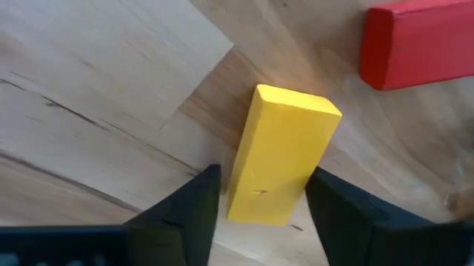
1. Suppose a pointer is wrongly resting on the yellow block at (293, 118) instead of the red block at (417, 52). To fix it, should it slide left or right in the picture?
right
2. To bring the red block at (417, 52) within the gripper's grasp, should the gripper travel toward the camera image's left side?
no
